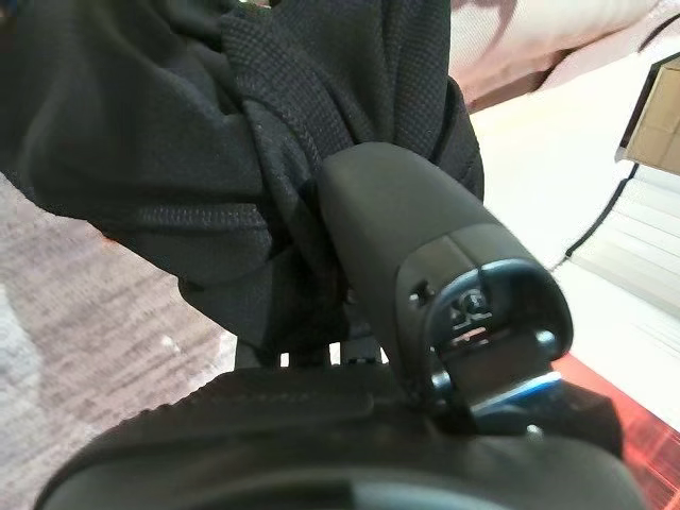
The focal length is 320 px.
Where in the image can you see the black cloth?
(160,128)

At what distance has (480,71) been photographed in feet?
1.909
